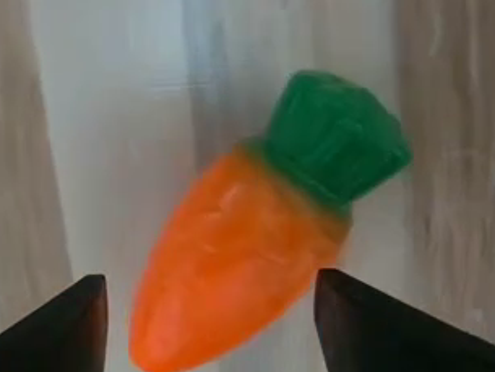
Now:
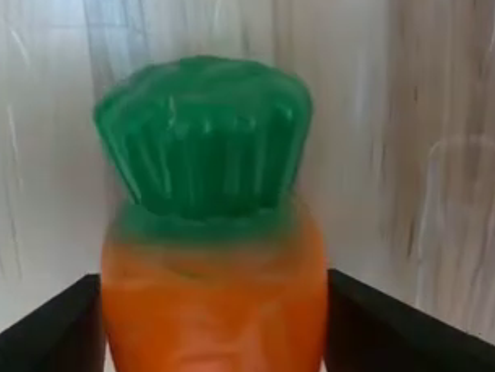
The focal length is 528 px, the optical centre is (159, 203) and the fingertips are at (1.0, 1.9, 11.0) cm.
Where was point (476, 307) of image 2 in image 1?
[484, 286]
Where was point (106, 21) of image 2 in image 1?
[202, 80]
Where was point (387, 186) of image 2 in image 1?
[406, 188]
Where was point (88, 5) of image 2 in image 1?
[190, 68]
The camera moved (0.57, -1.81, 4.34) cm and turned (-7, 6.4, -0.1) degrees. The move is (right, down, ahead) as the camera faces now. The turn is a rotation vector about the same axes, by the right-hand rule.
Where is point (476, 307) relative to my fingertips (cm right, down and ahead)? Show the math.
Match in image 1: (484, 286)
Lens distortion: small
With the camera's turn undone = (484, 286) rotated by (7, -6.4, 0.1) degrees = (404, 218)
Disparity in y = 218 - 307 = -89 px
Pixels from centre = 218 - 203 = 15 px
Depth = (focal length * move down - pixels from centre * move ahead) / disparity = (528 * (-1.81) - 15 * 4.34) / (-89) = (-955.68 - 65.1) / (-89) = -1020.78 / (-89) = 11.5 cm
Right of the camera = (x - centre x) * depth / focal length = (476 - 159) * 11.5 / 528 = 6.9 cm
Down from the camera = (y - centre y) * depth / focal length = (307 - 203) * 11.5 / 528 = 2.3 cm
From the fingertips = (right, down, depth) - fingertips = (6.9, 2.3, 11.5) - (1.0, 1.9, 11.0) = (5.9, 0.4, 0.5) cm
Between the fingers? no
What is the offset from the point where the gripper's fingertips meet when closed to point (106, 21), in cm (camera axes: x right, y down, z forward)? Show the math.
Match in image 1: (202, 80)
Lens distortion: small
With the camera's turn undone = (202, 80) rotated by (7, -6.4, 0.1) degrees = (144, 10)
Disparity in x = 144 - 106 = 38 px
Pixels from centre = 144 - 159 = -15 px
Depth = (focal length * move right - pixels from centre * move ahead) / disparity = (528 * 0.57 - (-15) * 4.34) / 38 = (300.96 - (-65.1)) / 38 = 366.06 / 38 = 9.6 cm
Right of the camera = (x - centre x) * depth / focal length = (106 - 159) * 9.6 / 528 = -1.0 cm
Down from the camera = (y - centre y) * depth / focal length = (21 - 203) * 9.6 / 528 = -3.3 cm
From the fingertips = (right, down, depth) - fingertips = (-1.0, -3.3, 9.6) - (1.0, 1.9, 11.0) = (-2.0, -5.2, -1.4) cm
Between the fingers? no
